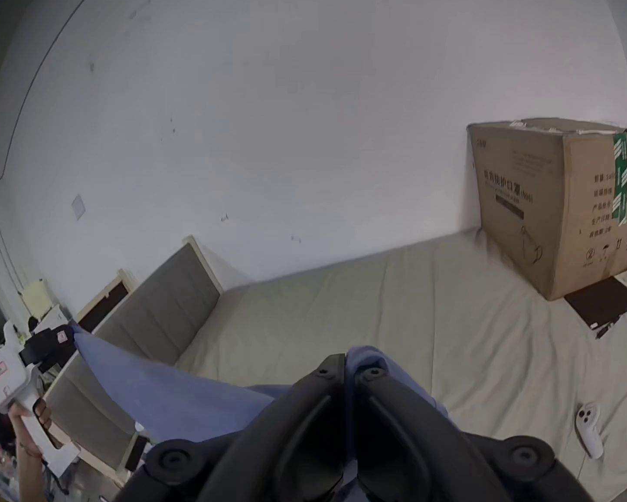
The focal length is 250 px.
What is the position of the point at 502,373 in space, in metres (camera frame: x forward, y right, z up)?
(0.422, 0.442, -0.298)

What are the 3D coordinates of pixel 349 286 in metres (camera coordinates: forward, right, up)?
(1.014, 0.148, -0.149)

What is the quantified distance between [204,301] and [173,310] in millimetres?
238

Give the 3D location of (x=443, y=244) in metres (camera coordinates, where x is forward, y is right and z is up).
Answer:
(1.021, 0.593, 0.032)

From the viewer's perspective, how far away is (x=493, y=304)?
61.2 centimetres

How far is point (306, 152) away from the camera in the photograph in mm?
1044

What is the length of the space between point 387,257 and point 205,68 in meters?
1.28

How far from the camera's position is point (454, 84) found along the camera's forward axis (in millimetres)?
771

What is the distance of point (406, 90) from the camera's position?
2.740 ft

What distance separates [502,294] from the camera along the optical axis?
628 mm

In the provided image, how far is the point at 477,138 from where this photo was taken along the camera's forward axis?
0.80 metres

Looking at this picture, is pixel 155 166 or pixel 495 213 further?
pixel 155 166

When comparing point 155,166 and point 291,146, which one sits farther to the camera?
point 155,166

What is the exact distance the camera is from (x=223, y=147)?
3.581ft

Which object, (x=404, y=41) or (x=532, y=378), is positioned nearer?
(x=532, y=378)

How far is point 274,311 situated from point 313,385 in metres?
1.01

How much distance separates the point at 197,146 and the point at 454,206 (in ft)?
4.28

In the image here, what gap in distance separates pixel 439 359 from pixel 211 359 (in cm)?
84.3

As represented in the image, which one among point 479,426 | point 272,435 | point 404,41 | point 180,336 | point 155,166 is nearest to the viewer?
point 272,435

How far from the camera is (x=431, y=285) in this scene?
2.679ft

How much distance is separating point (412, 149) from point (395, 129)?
0.12 m

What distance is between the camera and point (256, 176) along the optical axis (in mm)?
1135

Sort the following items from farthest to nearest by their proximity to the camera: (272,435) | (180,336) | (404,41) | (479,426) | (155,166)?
1. (155,166)
2. (180,336)
3. (404,41)
4. (479,426)
5. (272,435)
